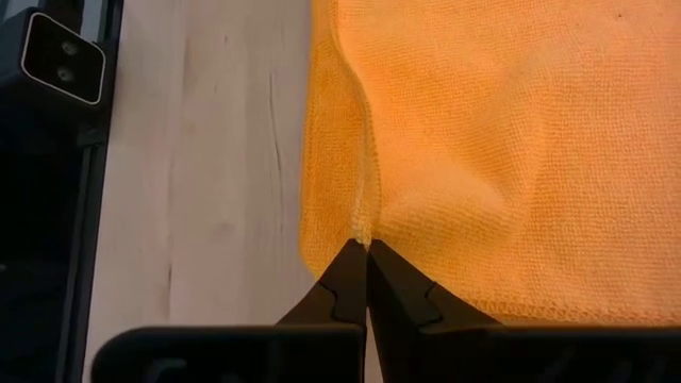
**How far away does the spot at x=612, y=160 sit from the point where this was shot?
A) 13.4cm
B) 19.8cm
C) 29.2cm
D) 9.1cm**
A

**is the spot at x=398, y=71 behind the spot at x=176, y=249 depth-wise
A) No
B) Yes**
A

**Nearer to camera: the spot at x=364, y=45, or the spot at x=419, y=192?
A) the spot at x=419, y=192
B) the spot at x=364, y=45**
A

**Which is the closer of the two, the spot at x=679, y=205 or the spot at x=400, y=296?
A) the spot at x=400, y=296
B) the spot at x=679, y=205**
A

**Roughly how far is the spot at x=398, y=71 from the spot at x=679, y=205 in the actual scene?
A) 25.1cm
B) 12.0cm
C) 5.7cm**
B

